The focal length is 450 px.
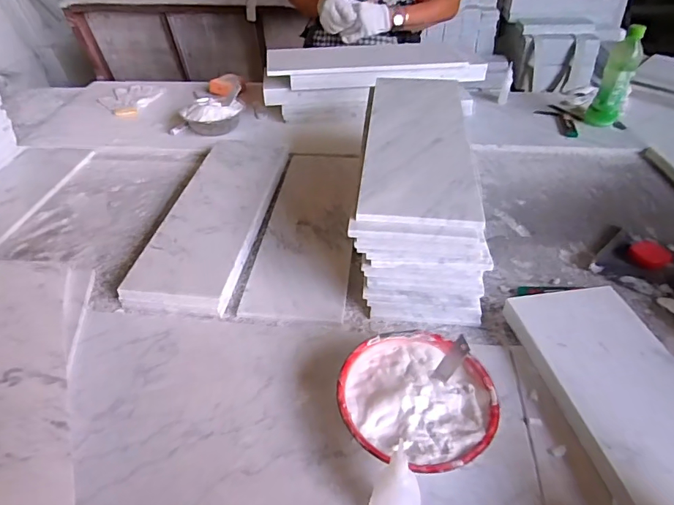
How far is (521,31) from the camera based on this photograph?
218.9 centimetres

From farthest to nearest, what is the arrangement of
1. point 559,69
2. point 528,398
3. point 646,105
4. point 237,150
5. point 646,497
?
1. point 559,69
2. point 646,105
3. point 237,150
4. point 528,398
5. point 646,497

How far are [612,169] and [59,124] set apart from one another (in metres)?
1.305

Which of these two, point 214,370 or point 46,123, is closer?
point 214,370

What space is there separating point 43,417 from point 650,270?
81.8 centimetres

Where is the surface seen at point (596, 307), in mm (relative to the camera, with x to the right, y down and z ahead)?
(342, 73, 606)

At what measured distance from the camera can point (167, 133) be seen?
1081mm

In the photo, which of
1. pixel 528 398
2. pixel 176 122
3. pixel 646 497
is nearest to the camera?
pixel 646 497

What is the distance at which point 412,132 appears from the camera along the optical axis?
71.8cm

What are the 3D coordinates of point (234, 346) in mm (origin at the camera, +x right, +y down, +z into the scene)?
(-137, 126, 593)

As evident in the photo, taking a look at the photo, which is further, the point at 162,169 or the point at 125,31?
the point at 125,31

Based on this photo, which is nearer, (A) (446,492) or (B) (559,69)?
(A) (446,492)

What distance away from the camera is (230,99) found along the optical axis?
1.099 meters

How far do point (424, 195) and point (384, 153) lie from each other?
0.111m

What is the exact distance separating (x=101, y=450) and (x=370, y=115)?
624mm

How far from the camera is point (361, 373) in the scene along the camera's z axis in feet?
1.722

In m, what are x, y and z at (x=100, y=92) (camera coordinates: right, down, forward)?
(-0.679, -0.458, 1.282)

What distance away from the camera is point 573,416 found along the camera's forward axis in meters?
0.505

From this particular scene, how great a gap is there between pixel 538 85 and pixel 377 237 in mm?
1921

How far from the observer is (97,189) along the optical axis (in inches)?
35.35

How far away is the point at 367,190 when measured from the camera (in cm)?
59.1

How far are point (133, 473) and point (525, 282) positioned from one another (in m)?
0.590

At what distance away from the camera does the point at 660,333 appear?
63.0 cm
